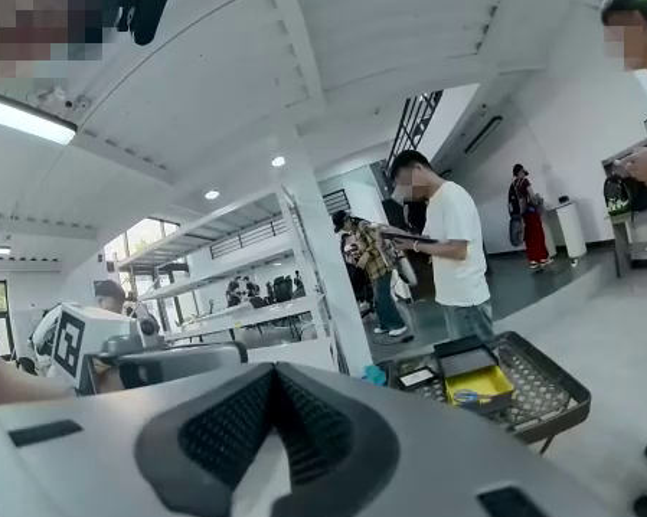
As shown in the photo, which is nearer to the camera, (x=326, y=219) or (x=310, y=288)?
(x=310, y=288)

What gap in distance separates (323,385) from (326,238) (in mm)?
1813

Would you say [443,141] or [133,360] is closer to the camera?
[133,360]

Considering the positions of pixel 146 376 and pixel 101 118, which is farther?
pixel 101 118

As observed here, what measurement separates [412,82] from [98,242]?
4798mm

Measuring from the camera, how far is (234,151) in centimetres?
203.8

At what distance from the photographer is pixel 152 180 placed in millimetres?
1857

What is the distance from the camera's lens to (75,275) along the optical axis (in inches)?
112.02

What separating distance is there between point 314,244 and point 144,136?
192.9 centimetres

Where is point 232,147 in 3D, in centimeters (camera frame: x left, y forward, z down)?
(93.4, 204.0, -120.5)

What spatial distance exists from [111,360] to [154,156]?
2579mm

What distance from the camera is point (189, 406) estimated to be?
5.6 centimetres

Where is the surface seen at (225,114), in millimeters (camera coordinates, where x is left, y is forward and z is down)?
(888, 1722, -1407)

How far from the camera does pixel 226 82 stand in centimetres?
138.5

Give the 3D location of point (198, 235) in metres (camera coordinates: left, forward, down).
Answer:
(1.115, 1.734, -0.211)

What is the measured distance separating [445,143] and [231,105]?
136.57 inches

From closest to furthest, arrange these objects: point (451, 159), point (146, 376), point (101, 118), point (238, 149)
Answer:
point (146, 376), point (101, 118), point (238, 149), point (451, 159)

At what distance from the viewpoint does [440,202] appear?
3.819 ft

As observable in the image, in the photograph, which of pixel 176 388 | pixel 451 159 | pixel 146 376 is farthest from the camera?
pixel 451 159

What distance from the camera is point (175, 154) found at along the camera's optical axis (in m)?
1.912

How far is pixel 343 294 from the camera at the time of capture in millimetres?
1849

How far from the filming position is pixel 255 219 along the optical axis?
1.939 m

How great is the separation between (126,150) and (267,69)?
5.150 ft
